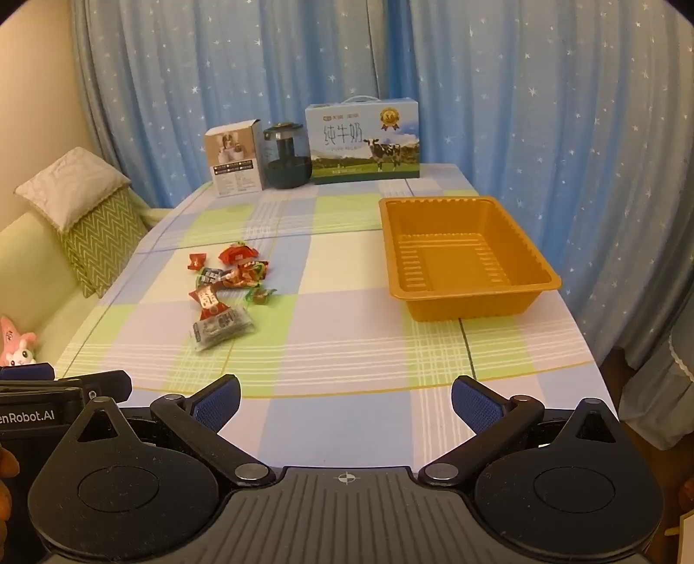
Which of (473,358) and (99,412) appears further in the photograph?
(473,358)

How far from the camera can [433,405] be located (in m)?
0.311

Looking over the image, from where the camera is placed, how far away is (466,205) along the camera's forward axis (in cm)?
53.4

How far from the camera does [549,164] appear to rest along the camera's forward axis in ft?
2.574

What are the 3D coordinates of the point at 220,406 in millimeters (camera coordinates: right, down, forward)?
(-44, 37, 104)

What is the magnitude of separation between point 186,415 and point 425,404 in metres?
0.278

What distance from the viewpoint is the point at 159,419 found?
0.072 metres

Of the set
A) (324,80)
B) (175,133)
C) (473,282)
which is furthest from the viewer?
(175,133)

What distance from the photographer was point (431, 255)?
0.514 meters

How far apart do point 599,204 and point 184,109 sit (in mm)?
1616

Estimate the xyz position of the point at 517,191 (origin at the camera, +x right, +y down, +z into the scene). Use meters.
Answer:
(0.548, -0.345, 0.893)

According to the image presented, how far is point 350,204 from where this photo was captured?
2.261ft

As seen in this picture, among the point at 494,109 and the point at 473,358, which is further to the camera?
the point at 494,109

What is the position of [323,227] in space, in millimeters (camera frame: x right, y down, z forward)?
(-42, -139, 617)

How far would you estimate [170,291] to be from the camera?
508 mm

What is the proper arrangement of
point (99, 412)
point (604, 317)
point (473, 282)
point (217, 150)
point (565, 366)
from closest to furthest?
1. point (99, 412)
2. point (565, 366)
3. point (473, 282)
4. point (217, 150)
5. point (604, 317)

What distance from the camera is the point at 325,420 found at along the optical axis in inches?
12.26

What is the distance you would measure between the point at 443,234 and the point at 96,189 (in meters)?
1.370

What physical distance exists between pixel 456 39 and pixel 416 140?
373mm

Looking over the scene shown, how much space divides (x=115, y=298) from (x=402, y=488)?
64.3cm

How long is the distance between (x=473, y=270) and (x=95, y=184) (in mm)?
1453

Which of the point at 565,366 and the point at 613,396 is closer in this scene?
the point at 565,366

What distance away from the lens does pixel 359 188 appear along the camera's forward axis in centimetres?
75.2
